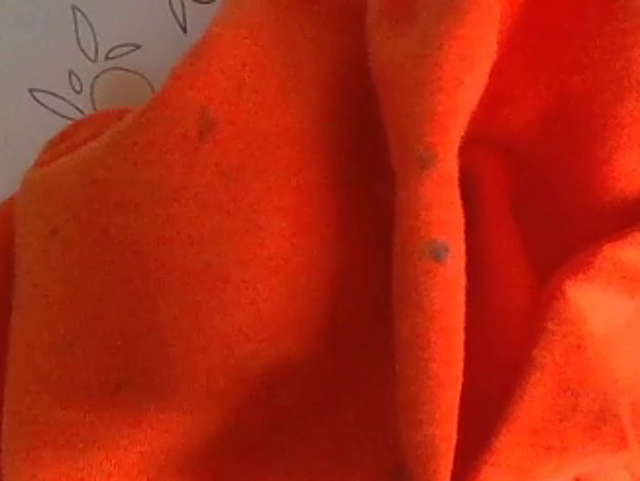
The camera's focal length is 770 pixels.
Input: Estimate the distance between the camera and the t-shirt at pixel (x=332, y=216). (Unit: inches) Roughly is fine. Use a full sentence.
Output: In camera coordinates, the t-shirt at pixel (x=332, y=216) has a depth of 5 inches.
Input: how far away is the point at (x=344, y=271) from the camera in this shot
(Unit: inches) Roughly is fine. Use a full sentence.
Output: The camera sees the point at (x=344, y=271) at a depth of 5 inches.
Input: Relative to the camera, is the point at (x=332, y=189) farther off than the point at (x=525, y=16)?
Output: no
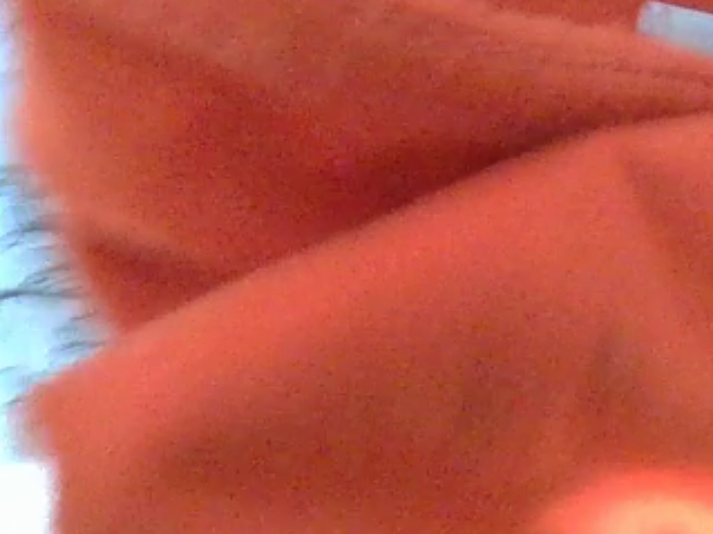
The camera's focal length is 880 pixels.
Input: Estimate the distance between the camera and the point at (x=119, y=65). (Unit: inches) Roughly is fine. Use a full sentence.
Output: In camera coordinates, the point at (x=119, y=65) has a depth of 4 inches.
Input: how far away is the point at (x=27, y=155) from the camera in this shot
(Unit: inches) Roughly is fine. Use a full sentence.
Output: The camera sees the point at (x=27, y=155) at a depth of 4 inches.
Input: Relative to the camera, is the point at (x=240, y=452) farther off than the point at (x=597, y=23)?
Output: no
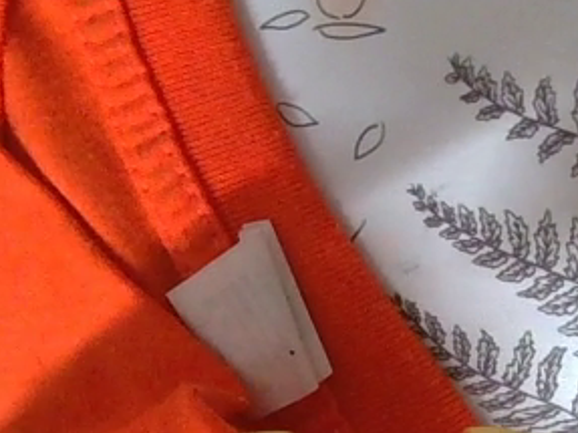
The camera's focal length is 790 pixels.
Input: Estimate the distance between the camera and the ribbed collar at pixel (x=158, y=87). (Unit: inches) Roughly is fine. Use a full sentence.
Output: In camera coordinates, the ribbed collar at pixel (x=158, y=87) has a depth of 5 inches.
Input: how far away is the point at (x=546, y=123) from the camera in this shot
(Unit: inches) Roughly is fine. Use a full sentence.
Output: The camera sees the point at (x=546, y=123) at a depth of 4 inches.
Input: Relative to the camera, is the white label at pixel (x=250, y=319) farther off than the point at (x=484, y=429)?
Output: yes
